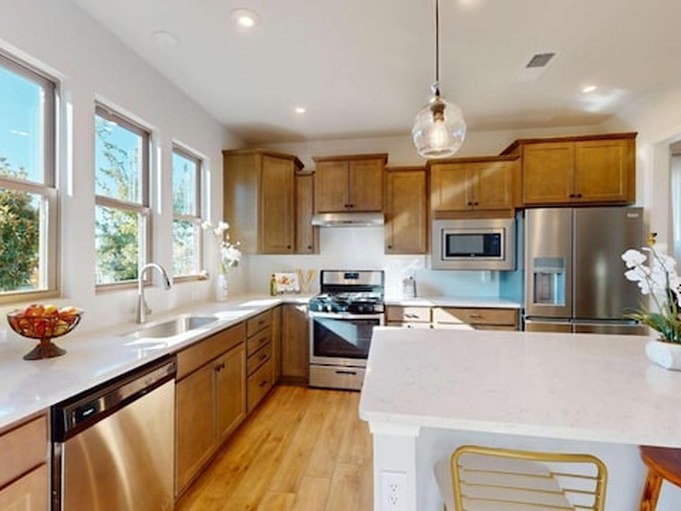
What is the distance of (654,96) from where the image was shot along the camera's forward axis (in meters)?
3.09

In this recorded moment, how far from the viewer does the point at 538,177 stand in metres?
3.45

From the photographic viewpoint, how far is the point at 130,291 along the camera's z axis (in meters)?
2.33

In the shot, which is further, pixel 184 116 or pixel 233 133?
pixel 233 133

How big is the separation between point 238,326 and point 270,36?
1.98 meters

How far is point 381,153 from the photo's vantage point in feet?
13.6

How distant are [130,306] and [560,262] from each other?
3.49m

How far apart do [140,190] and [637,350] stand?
10.3 feet

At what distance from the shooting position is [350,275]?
13.7 ft

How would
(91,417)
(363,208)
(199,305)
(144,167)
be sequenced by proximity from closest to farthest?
(91,417)
(144,167)
(199,305)
(363,208)

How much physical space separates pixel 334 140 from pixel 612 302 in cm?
321

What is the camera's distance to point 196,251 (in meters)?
3.38

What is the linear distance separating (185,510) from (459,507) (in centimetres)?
155

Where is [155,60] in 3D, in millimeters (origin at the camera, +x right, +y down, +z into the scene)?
(-1321, -1388, 2453)

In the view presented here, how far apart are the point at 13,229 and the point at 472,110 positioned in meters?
3.62

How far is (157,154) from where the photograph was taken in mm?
2675

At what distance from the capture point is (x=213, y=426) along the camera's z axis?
2.21 meters

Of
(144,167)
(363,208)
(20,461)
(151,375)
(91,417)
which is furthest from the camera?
(363,208)

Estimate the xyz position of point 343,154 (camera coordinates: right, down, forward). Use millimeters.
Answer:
(26, -1214, 4235)

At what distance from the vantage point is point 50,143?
1842 millimetres

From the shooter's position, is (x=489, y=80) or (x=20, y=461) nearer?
(x=20, y=461)

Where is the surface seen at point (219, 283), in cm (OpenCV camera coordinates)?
(-119, 28, 340)

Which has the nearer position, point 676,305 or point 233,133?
point 676,305
